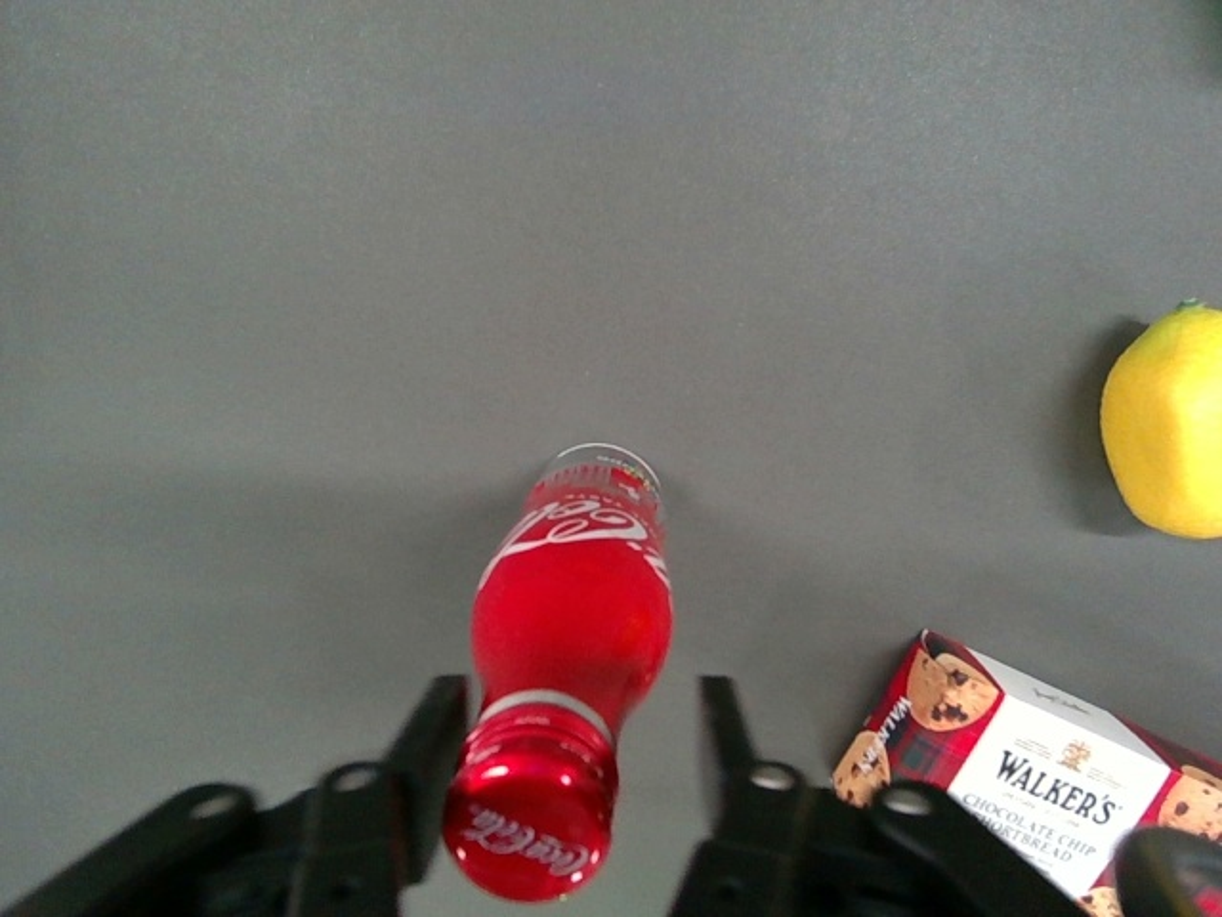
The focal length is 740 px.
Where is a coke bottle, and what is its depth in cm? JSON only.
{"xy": [569, 633], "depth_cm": 16.4}
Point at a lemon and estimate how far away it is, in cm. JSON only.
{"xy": [1167, 423], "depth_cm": 25.1}
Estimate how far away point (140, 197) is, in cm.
27.0
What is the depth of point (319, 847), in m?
0.089
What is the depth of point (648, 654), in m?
0.175
